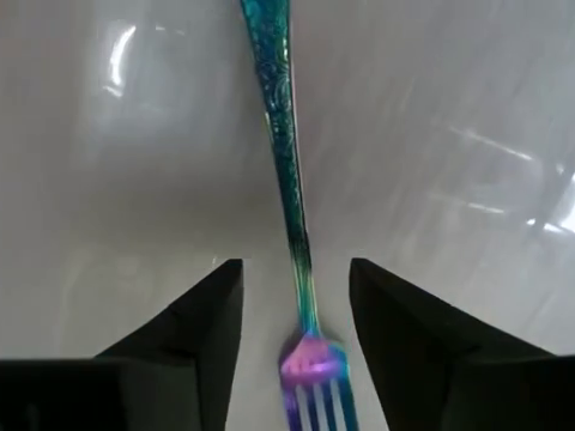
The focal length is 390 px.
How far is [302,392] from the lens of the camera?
14.3 centimetres

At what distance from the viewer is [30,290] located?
11.9cm

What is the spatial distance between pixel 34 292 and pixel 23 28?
0.078 meters

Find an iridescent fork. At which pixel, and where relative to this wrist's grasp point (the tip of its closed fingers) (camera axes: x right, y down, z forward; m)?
[283, 168], offset (-0.007, -0.033, 0.010)

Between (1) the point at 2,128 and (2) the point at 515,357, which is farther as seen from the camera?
(1) the point at 2,128

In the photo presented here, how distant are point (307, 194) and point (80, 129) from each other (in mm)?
69

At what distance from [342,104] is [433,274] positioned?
70 millimetres

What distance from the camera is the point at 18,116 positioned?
10.4cm

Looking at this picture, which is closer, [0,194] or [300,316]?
[0,194]

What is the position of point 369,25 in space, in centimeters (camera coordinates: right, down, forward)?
(2.3, -5.4, 11.2)

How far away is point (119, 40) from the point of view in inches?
4.03

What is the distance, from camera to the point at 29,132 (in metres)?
0.105

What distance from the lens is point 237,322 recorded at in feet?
0.296

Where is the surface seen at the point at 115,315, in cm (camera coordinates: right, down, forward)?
(-5.7, 3.3, 12.7)

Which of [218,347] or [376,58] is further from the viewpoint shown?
[376,58]

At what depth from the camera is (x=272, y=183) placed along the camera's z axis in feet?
0.398

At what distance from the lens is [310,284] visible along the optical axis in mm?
134

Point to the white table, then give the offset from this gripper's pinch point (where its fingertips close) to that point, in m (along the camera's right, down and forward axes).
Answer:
[67,180], offset (-0.070, -0.028, 0.001)
